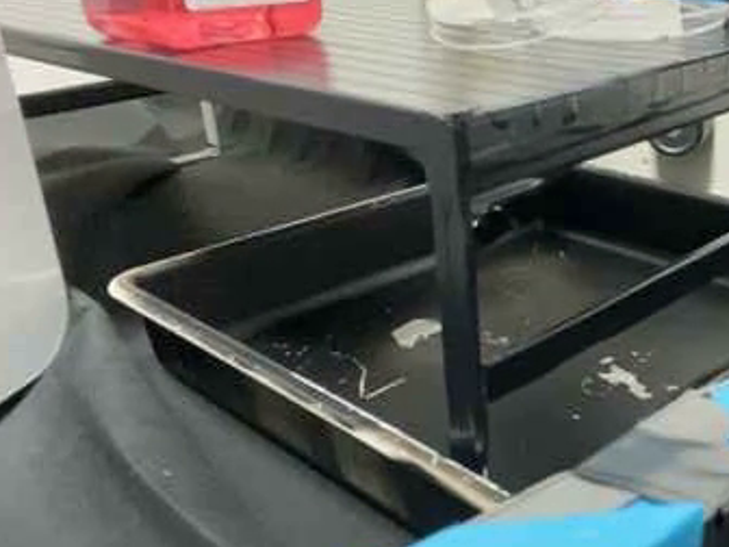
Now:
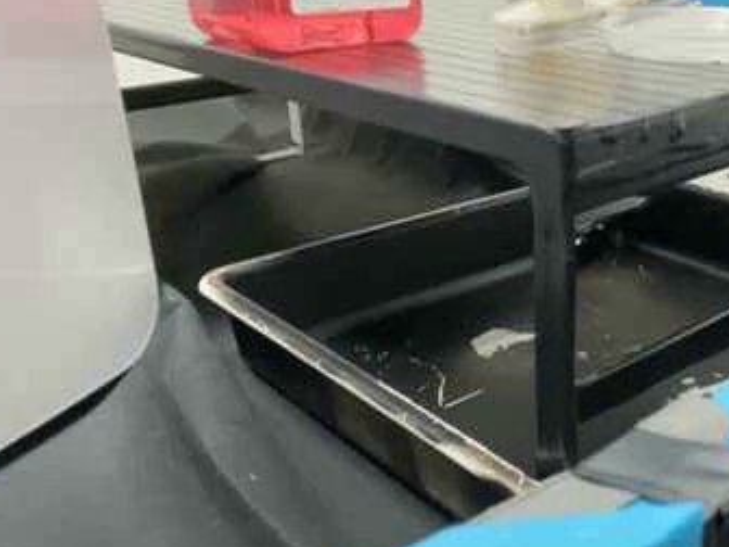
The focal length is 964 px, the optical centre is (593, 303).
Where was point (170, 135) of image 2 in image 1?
[79, 141]
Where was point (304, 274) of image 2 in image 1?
[217, 274]
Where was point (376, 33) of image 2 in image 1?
[276, 28]
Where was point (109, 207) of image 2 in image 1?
[10, 212]
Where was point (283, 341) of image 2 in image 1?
[197, 340]
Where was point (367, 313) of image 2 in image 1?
[286, 310]
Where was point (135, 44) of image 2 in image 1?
[29, 46]
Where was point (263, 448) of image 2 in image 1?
[180, 445]
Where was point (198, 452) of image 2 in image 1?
[113, 453]
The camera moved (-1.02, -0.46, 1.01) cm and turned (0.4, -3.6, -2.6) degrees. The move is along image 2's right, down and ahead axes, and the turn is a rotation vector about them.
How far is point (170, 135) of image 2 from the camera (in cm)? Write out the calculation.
In image 1: (79, 141)
Lens distortion: too large to triangulate
Depth ≈ 78.7 cm
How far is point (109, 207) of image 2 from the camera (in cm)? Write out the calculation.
In image 1: (10, 212)
Lens distortion: too large to triangulate
Depth ≈ 40.0 cm
